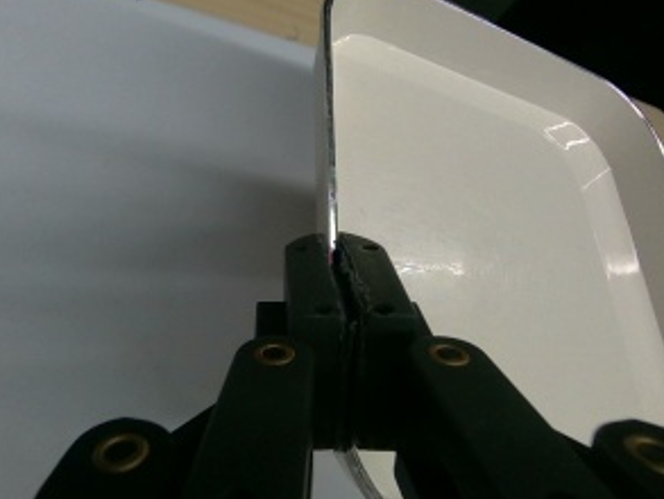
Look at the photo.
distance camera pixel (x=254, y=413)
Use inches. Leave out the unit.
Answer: 2.4
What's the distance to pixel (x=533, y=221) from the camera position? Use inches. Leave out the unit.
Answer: 8.9
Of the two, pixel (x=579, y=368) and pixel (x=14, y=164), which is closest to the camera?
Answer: pixel (x=14, y=164)
